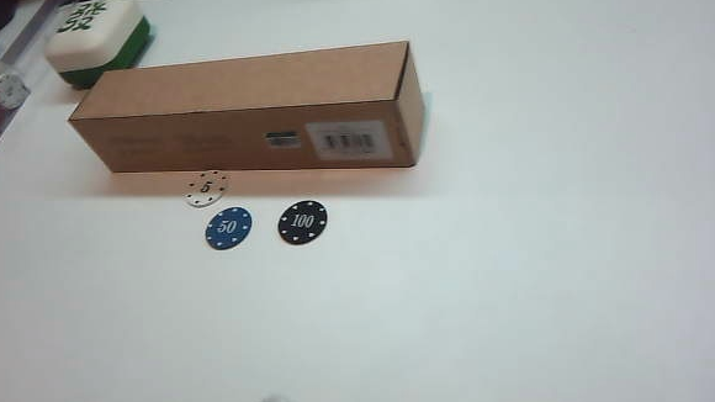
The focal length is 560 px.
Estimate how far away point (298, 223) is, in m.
0.41
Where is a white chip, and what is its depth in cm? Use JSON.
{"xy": [206, 189], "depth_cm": 47.0}
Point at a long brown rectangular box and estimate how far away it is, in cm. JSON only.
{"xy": [253, 106], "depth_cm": 41.3}
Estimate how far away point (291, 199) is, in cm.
43.5
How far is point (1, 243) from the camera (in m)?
0.51
